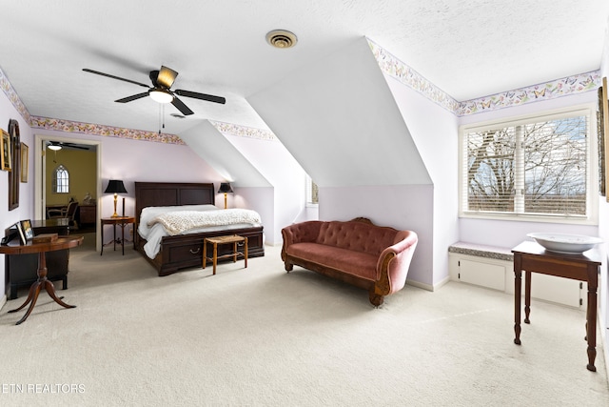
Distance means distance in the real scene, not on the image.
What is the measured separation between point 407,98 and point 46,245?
3.77 m

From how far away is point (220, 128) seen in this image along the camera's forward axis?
5223 mm

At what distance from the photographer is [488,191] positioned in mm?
3701

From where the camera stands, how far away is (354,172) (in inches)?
156

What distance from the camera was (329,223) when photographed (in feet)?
13.9

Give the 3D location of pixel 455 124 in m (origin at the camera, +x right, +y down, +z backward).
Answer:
(2.09, -1.09, -3.83)

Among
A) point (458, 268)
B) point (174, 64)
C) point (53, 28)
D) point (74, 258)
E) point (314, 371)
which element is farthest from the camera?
point (74, 258)

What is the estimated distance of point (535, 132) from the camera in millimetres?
3311

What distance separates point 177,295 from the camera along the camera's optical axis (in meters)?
3.18

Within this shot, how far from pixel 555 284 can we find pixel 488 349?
153 centimetres

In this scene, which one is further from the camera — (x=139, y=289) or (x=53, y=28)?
(x=139, y=289)

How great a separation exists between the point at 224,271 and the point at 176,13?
126 inches

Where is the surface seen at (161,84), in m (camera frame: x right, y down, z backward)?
(-1.53, -1.27, -2.96)

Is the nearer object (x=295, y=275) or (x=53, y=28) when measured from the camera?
(x=53, y=28)

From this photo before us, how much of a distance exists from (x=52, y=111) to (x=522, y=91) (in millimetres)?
6933

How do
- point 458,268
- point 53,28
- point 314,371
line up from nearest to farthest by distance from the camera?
point 314,371 < point 53,28 < point 458,268

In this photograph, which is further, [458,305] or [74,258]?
[74,258]

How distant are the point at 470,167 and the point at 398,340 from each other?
2.76 meters

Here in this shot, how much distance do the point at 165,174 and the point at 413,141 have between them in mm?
5561

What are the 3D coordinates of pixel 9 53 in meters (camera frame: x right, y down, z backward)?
(-2.82, -1.43, -2.65)

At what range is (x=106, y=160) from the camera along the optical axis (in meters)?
5.67

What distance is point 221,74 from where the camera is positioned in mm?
3150

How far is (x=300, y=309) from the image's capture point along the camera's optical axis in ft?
9.26
